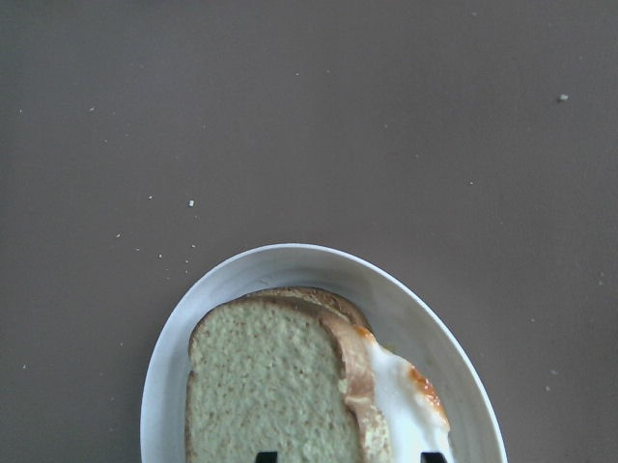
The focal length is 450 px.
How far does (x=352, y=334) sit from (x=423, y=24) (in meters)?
0.162

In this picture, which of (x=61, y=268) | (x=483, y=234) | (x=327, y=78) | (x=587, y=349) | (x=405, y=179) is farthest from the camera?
(x=61, y=268)

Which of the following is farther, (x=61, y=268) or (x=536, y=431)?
(x=61, y=268)

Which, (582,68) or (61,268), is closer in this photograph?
(582,68)

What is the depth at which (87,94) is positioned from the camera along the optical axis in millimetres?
370

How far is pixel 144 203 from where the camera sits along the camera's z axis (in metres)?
0.321

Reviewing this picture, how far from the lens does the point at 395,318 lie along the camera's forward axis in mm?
214

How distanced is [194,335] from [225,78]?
16.9 centimetres

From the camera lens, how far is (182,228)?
0.985ft

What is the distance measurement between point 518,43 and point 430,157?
65 millimetres

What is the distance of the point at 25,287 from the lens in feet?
1.260

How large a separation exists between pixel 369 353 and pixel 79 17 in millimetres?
382

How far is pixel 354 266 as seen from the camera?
211 mm

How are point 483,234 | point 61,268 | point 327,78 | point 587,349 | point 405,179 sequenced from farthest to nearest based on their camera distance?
point 61,268, point 327,78, point 405,179, point 483,234, point 587,349

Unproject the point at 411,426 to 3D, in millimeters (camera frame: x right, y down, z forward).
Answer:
(41, 80, 182)

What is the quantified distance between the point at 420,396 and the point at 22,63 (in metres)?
0.464

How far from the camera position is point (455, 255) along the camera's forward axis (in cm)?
21.2

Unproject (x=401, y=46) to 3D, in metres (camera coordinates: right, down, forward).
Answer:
(0.048, -0.098, 0.237)

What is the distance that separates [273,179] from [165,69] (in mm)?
134

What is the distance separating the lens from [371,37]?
0.247 meters

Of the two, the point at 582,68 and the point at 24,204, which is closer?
the point at 582,68

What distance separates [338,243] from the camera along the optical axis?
0.796 ft

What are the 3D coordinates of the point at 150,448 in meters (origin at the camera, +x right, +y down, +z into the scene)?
(-0.095, 0.130, 0.265)
